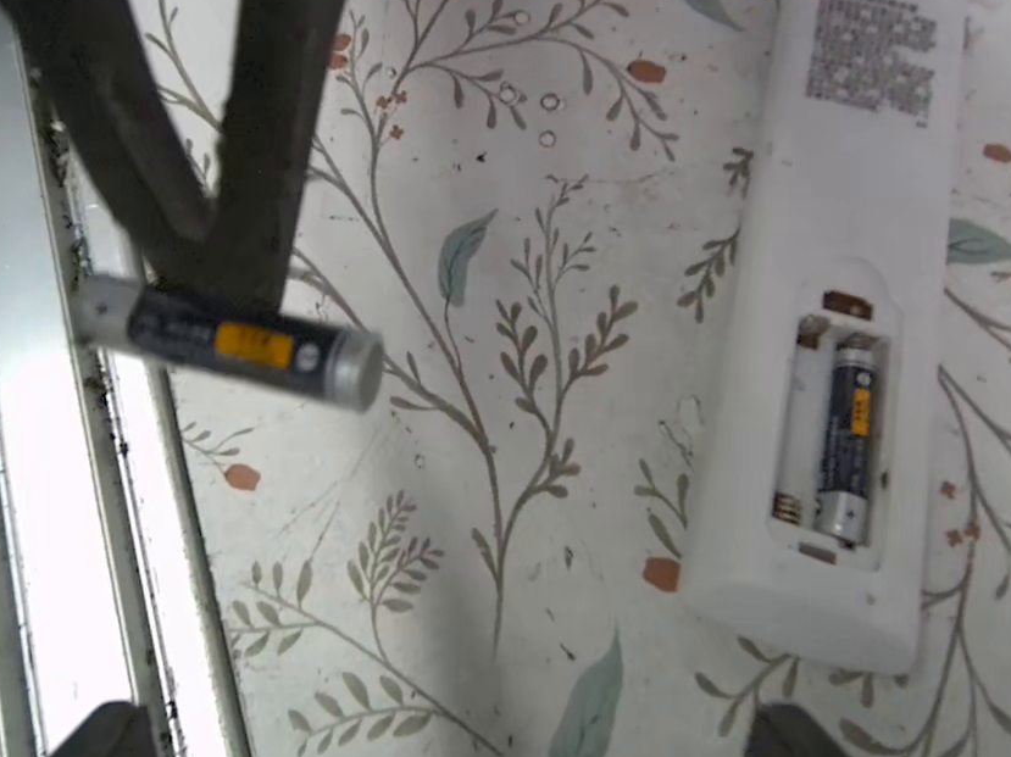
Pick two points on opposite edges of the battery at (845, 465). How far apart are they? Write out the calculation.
Physical span ~ 4.6 cm
Opposite edges: (837, 537), (862, 333)
Span in pixels = sqrt((862 - 837)**2 + (537 - 333)**2) = 206 px
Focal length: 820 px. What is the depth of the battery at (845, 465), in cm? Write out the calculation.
Depth = focal length * physical span / span in pixels = 820 * 4.6 / 206 = 18.3 cm
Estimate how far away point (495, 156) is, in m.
0.233
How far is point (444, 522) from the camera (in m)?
0.198
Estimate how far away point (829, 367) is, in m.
0.194
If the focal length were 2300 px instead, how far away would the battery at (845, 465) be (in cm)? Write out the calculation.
Depth = focal length * physical span / span in pixels = 2300 * 4.6 / 206 = 51.4 cm
